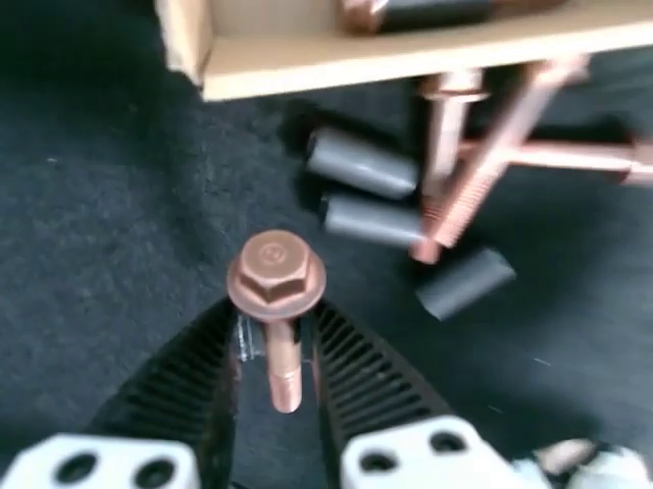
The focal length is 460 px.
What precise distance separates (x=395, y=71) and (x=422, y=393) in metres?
0.078

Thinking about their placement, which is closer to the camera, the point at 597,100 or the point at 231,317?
the point at 231,317

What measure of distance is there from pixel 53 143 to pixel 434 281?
15.5cm

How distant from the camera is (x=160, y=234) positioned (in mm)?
180

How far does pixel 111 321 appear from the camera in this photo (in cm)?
19.7

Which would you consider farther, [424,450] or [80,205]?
[80,205]

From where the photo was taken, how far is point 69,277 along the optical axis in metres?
0.188

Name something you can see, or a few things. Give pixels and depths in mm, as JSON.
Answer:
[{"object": "bolt", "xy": [275, 281], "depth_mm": 103}]

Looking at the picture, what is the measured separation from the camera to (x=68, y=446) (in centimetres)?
7.3

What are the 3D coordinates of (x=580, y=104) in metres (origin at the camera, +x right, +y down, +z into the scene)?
(0.091, -0.046, 0.162)

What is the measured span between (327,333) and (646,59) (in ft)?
0.468

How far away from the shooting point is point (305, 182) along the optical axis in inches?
6.94

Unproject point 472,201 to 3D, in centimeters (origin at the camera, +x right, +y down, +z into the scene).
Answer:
(5.6, -1.3, 16.8)

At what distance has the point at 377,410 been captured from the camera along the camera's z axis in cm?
8.6

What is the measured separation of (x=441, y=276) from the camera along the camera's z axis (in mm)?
193

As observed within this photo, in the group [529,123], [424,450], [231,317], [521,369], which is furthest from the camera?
[521,369]

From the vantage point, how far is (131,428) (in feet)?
0.261

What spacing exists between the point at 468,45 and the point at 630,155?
88 millimetres
